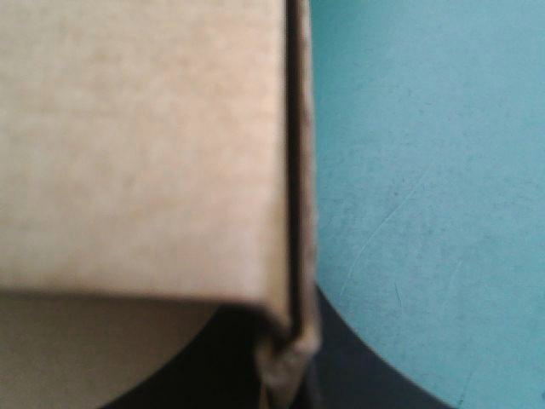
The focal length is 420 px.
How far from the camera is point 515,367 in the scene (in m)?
0.19

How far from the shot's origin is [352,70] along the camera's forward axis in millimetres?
258

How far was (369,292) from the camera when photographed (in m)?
0.21

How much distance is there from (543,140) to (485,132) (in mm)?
29

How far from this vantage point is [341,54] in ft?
0.86

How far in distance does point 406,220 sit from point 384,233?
1.4 centimetres

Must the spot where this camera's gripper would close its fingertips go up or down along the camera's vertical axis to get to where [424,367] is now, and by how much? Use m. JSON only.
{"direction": "down", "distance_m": 0.052}

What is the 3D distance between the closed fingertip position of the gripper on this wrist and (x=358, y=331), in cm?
9.9

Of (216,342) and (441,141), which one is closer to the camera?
(216,342)

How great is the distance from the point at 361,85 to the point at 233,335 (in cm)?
20.3

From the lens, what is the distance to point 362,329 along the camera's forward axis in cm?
20.4

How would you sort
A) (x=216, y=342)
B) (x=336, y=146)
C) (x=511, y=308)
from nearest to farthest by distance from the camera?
(x=216, y=342)
(x=511, y=308)
(x=336, y=146)

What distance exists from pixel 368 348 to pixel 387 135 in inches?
7.05

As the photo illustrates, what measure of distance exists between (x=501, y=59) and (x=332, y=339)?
0.761ft

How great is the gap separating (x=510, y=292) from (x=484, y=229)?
0.03 m

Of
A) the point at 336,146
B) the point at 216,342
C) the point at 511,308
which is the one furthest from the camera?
the point at 336,146

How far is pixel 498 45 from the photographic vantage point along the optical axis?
252 mm

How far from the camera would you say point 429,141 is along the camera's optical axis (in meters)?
0.23

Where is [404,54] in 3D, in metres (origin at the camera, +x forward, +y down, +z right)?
(0.257, -0.079, 0.081)

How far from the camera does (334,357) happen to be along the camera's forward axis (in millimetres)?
75

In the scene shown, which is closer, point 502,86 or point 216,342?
point 216,342

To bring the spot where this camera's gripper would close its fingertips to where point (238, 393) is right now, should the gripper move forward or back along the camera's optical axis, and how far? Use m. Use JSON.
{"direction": "back", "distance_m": 0.060}

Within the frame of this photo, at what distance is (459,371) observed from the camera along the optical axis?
0.632ft

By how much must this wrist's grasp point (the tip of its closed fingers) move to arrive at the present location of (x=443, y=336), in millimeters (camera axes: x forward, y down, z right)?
(76, 39, 79)

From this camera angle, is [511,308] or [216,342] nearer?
[216,342]

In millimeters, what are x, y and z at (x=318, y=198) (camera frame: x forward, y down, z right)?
(231, 7, 26)

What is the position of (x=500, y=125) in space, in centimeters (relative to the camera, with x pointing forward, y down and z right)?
(23.4, -3.3, 12.6)
